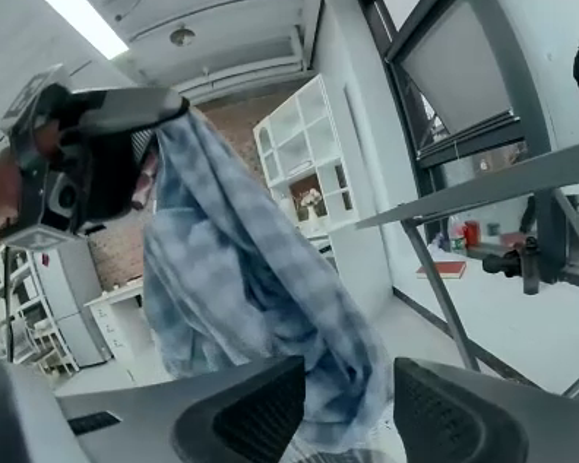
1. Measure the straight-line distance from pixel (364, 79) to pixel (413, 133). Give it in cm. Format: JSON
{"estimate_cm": 52.6}
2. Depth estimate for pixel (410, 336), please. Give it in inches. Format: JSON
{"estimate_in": 44.1}
